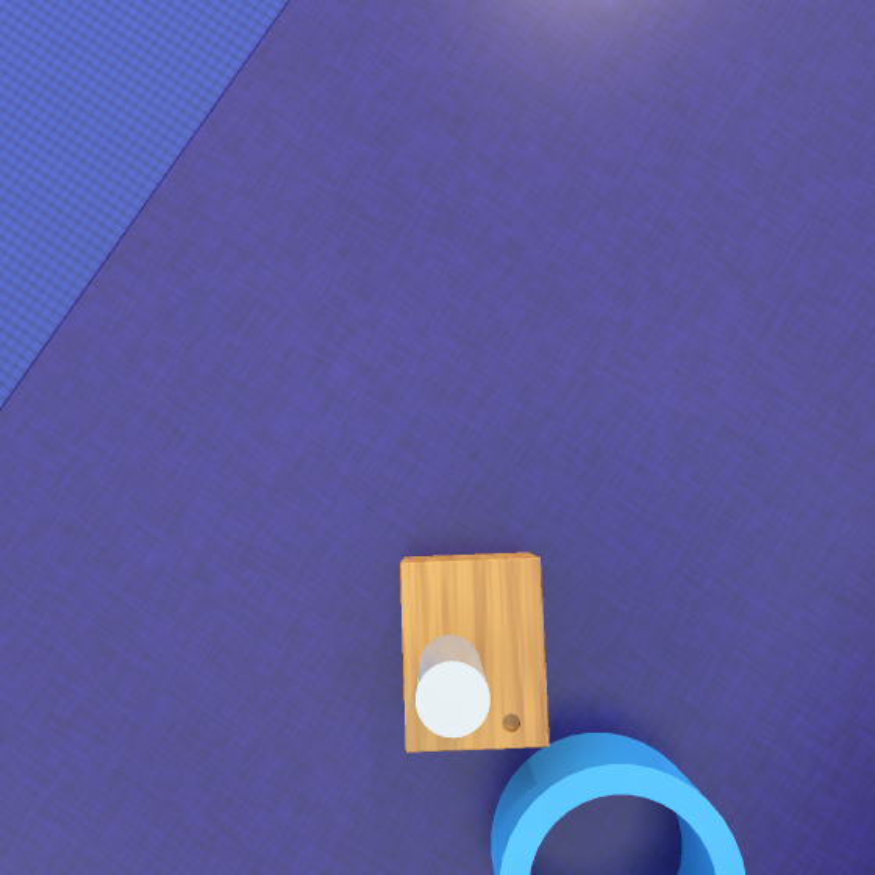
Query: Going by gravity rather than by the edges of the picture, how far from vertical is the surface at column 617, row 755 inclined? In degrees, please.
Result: 0
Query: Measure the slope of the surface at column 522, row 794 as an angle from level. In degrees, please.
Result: 90
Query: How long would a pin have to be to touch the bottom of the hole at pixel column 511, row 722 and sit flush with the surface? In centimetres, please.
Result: 0.4
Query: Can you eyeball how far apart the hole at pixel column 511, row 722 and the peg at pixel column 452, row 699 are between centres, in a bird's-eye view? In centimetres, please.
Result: 3.4
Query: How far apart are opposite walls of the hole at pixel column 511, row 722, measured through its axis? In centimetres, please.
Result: 0.7
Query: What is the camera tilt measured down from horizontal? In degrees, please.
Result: 85
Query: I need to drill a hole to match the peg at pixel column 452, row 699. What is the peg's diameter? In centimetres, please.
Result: 2.5
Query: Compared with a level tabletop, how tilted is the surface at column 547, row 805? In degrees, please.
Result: 0
